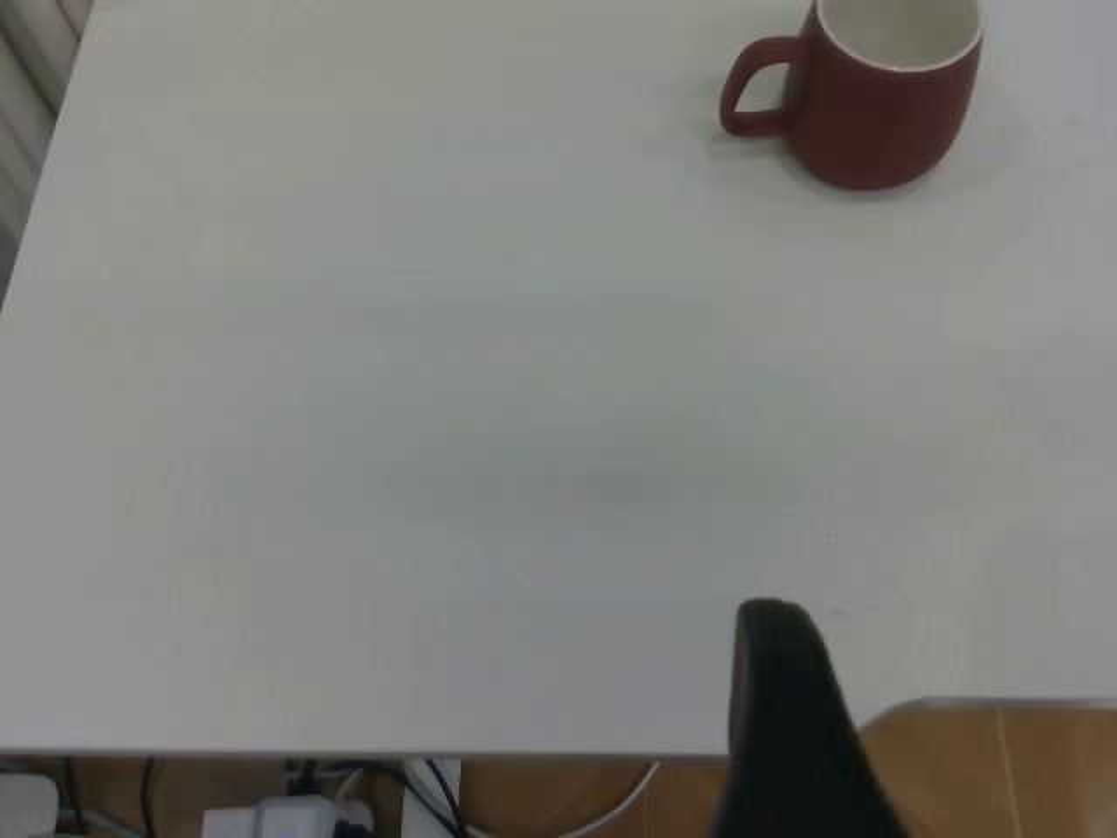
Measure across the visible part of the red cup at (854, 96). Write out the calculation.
Physical size ≈ 12.1 cm
Opposite edges: (721, 96), (971, 96)
Apparent size = 971 - 721 = 250 px
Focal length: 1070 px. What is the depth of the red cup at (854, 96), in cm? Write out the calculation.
Distance = focal length * physical size / apparent size = 1070 * 12.1 / 250 = 51.8 cm
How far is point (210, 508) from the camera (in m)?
0.511
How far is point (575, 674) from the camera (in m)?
0.474
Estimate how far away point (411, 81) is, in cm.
62.0
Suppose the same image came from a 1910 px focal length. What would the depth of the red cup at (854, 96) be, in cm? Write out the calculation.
Distance = focal length * physical size / apparent size = 1910 * 12.1 / 250 = 92.4 cm
